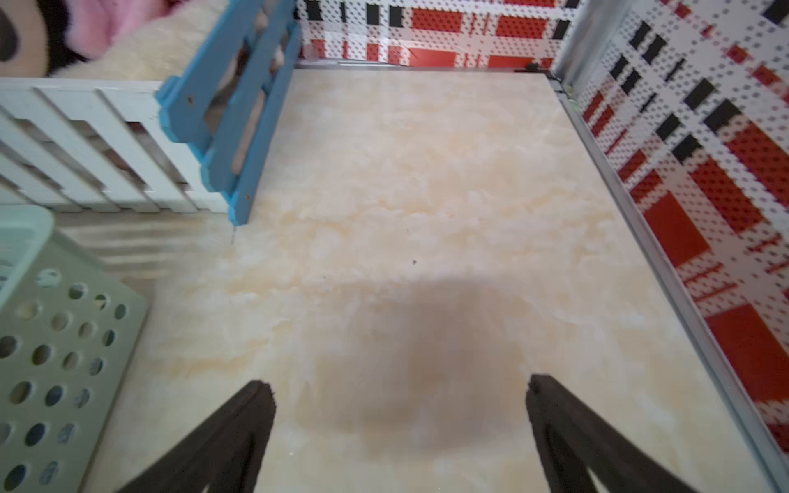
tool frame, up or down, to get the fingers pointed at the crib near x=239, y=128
It's up in the gripper's frame.
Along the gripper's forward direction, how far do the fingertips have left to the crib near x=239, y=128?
About 16.4 centimetres along the axis.
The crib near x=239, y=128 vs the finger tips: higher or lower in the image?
The crib near x=239, y=128 is higher in the image.
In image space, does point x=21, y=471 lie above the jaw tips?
No.
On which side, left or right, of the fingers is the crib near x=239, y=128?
left
